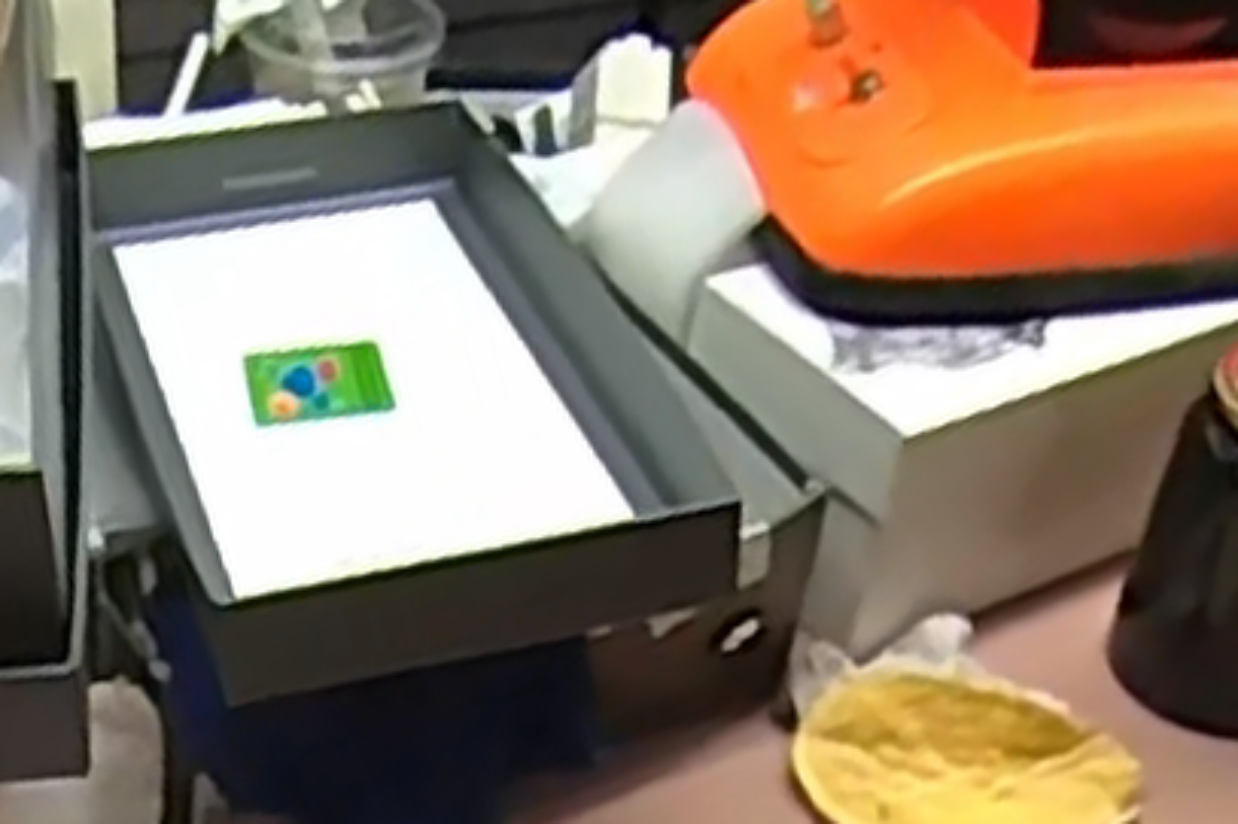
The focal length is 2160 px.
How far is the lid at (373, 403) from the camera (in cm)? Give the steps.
Endpoints: (142, 481), (670, 378)
Actual span ≈ 19.3 cm
Span in pixels = √((670 - 142)² + (481 - 378)²) = 538 px
Depth = focal length × actual span / span in pixels = 2160 × 19.3 / 538 = 77.5 cm
